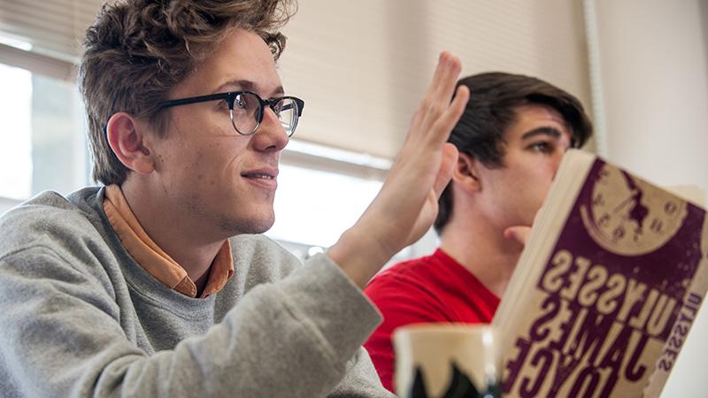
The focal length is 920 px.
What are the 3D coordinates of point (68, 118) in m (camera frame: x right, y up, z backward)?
(-0.70, 0.20, -2.24)

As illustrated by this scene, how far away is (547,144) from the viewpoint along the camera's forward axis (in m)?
2.14

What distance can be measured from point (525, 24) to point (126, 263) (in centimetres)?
226

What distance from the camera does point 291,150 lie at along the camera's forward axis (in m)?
2.51

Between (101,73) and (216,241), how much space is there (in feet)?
1.06

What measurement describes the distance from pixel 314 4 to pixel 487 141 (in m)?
0.73

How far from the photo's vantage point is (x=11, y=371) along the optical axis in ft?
3.50

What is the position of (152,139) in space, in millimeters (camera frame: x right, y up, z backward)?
(-297, 88, -1352)

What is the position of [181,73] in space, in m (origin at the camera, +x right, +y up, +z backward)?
(-0.25, 0.18, -1.35)

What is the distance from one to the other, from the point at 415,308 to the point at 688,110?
5.31 feet

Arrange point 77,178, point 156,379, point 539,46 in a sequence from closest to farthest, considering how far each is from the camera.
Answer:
point 156,379, point 77,178, point 539,46

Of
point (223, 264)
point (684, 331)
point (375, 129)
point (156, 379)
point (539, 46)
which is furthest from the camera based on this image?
point (539, 46)

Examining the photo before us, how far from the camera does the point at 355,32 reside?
268 cm

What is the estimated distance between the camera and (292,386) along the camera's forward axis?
0.87 meters

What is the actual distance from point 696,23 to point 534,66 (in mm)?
563

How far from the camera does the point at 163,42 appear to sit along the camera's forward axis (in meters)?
1.37

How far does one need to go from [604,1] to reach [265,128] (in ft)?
7.60

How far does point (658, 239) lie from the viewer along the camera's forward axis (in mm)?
1031

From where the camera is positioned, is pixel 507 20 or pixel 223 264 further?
pixel 507 20

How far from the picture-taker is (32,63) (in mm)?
2062

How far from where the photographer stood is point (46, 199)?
4.07ft

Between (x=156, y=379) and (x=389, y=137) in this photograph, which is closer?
(x=156, y=379)

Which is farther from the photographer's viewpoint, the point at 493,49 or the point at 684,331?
the point at 493,49
